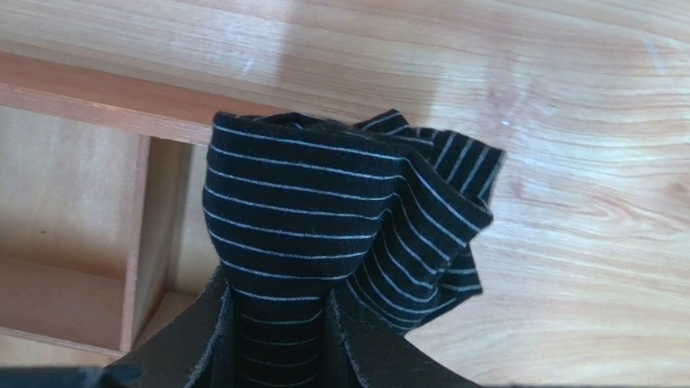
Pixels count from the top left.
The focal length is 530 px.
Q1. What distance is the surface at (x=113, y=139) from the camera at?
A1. 7.8 inches

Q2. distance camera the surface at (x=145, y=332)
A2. 7.5 inches

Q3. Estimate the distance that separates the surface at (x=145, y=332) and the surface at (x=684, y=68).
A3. 8.5 inches

